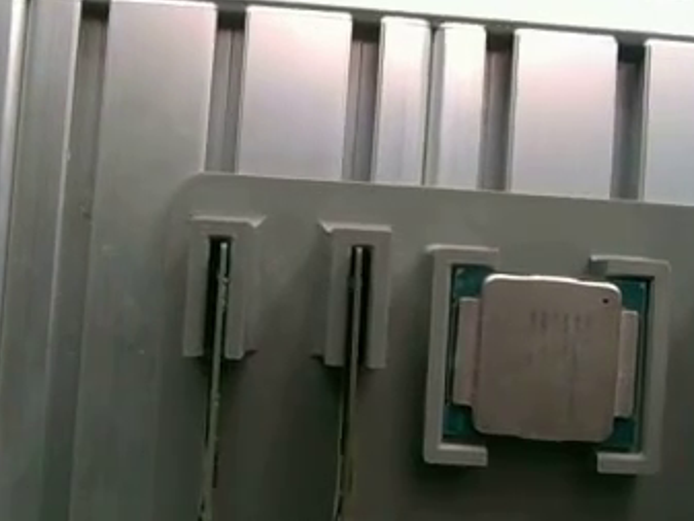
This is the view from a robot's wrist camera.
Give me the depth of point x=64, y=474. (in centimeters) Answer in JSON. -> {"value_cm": 22.8}
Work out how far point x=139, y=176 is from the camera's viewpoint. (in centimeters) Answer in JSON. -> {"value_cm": 23.1}
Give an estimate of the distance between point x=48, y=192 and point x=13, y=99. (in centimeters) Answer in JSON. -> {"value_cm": 2.9}
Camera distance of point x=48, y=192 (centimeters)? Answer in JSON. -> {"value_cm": 23.0}
